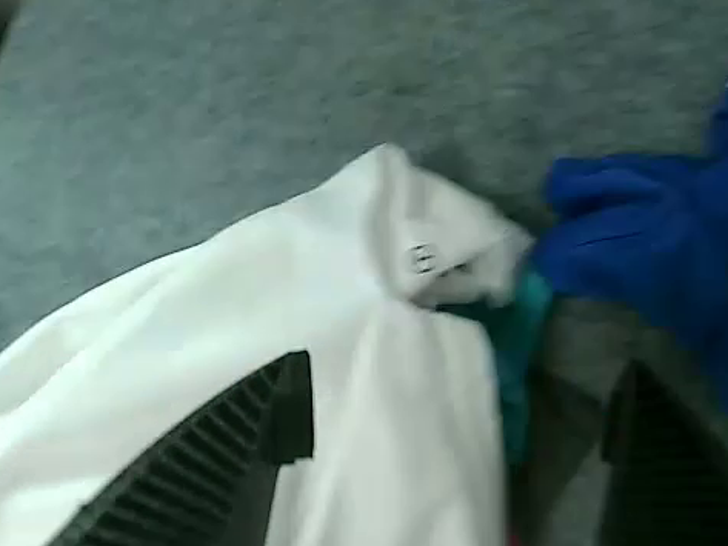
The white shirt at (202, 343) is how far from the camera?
Around 10.9 in.
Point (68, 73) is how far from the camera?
Around 18.3 in.
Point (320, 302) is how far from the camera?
Around 10.4 in.
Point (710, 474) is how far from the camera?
Around 3.8 in.
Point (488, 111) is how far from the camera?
Around 14.3 in.
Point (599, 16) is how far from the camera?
Around 14.1 in.
